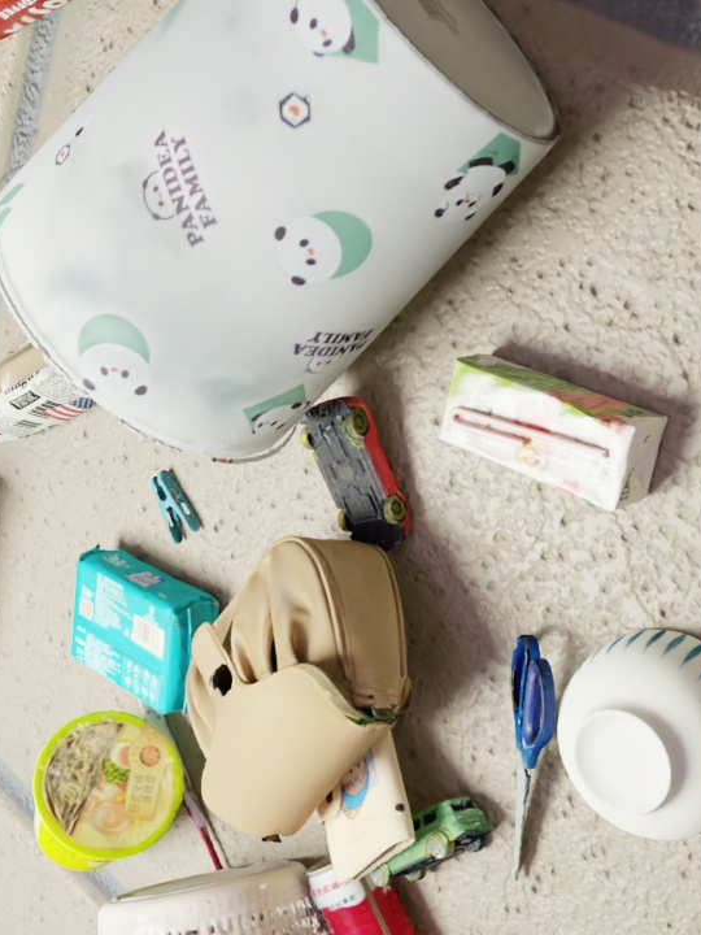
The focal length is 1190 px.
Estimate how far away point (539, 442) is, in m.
0.655
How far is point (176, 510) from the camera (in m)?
0.893
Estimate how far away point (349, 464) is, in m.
0.758
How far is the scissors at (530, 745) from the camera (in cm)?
73.9
